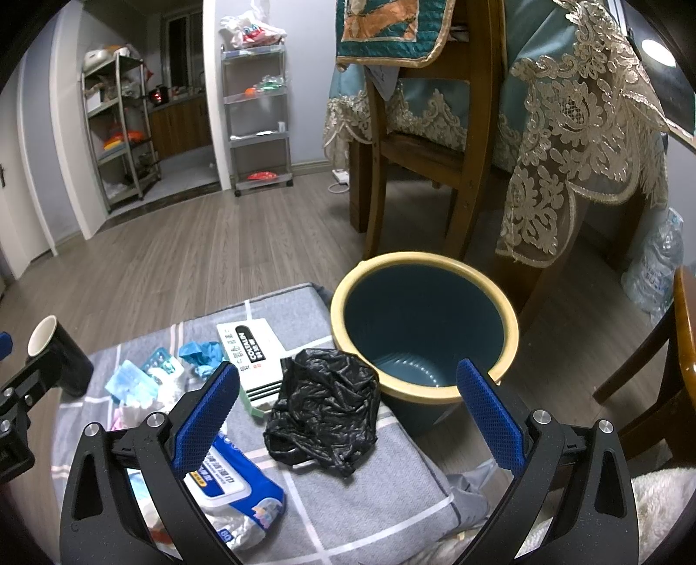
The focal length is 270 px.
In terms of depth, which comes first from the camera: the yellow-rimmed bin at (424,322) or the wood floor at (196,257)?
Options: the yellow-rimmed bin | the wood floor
the yellow-rimmed bin
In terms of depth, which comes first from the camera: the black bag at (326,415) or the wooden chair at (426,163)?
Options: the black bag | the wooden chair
the black bag
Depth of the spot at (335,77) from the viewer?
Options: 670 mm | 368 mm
670 mm
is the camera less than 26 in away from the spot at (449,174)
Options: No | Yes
Yes
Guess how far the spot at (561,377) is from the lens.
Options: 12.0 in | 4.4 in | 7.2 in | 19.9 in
19.9 in
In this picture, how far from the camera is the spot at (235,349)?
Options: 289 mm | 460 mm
289 mm
